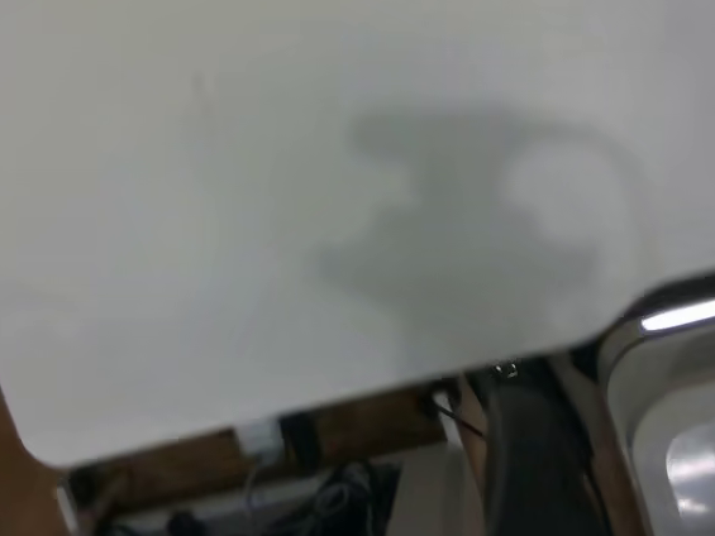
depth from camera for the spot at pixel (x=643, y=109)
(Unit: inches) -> 18.0 inches.
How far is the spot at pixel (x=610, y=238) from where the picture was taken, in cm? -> 47.4 centimeters.
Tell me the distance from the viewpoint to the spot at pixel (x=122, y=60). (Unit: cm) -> 50.9 centimeters.
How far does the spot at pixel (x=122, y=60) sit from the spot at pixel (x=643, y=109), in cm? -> 32.8 centimeters.
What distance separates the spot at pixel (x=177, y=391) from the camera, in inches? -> 21.4 inches.
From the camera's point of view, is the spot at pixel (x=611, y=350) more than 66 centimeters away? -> No.
